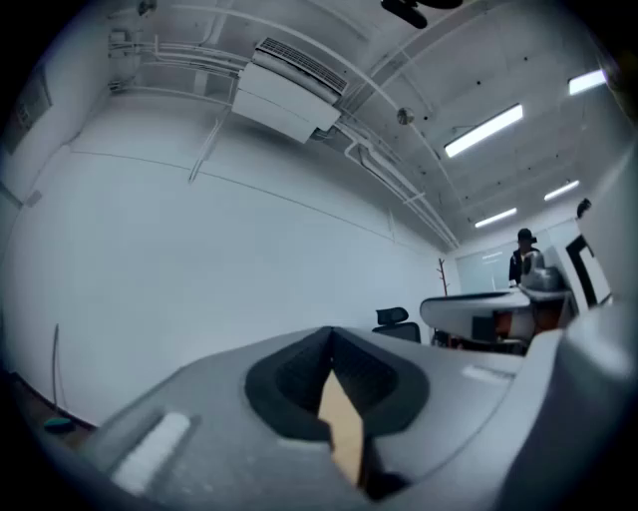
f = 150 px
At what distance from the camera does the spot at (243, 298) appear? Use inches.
Looks like 37.8 in.
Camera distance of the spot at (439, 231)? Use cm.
Close to 340.6 cm.
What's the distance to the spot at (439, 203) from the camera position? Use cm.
Roughly 297.9 cm.
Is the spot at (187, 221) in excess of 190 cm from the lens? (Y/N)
N.
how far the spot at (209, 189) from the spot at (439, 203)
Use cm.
Around 424.2 cm, point to point.
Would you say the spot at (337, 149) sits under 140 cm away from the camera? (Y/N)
N.
